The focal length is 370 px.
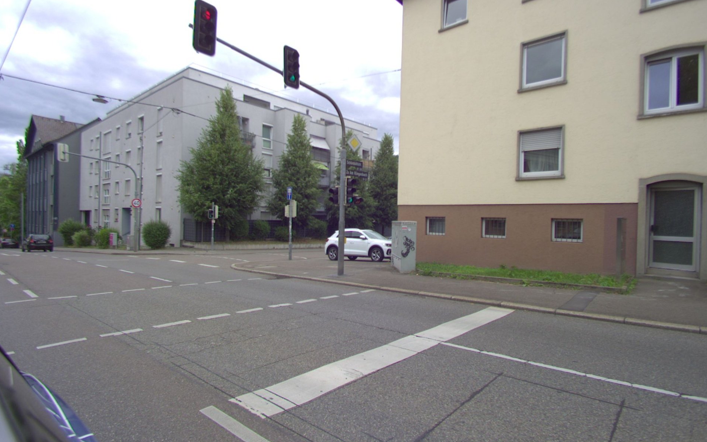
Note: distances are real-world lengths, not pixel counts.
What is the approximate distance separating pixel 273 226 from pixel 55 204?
33.0m

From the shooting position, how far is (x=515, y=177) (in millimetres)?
12533

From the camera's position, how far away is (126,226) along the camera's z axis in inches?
1462

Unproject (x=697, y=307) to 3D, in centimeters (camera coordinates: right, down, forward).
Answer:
(621, 152, 676)

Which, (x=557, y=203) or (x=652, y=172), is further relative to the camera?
(x=557, y=203)

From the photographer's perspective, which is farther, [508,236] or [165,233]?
[165,233]

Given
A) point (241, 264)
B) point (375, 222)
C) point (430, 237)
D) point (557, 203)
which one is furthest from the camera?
point (375, 222)

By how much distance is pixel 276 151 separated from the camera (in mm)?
36147

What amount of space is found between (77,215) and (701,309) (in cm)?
5842

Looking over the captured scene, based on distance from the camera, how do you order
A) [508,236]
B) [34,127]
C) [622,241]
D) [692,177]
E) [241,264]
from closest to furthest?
1. [692,177]
2. [622,241]
3. [508,236]
4. [241,264]
5. [34,127]

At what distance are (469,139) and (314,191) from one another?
1832cm

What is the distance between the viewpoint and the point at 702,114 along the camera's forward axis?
954 cm

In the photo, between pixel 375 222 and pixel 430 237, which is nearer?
pixel 430 237

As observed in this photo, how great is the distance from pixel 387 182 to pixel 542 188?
27410 mm

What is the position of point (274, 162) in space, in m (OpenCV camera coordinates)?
(-7.79, -5.57, 36.32)

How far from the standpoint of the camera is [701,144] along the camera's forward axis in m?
9.56

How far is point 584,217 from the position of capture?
1121cm

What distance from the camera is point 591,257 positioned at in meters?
11.1

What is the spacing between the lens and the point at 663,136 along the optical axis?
10029 millimetres

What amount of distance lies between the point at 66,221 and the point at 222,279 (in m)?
41.5

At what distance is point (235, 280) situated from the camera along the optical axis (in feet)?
37.7

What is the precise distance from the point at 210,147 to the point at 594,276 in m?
27.9

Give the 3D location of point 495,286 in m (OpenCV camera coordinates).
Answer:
(3.58, 1.60, 9.41)
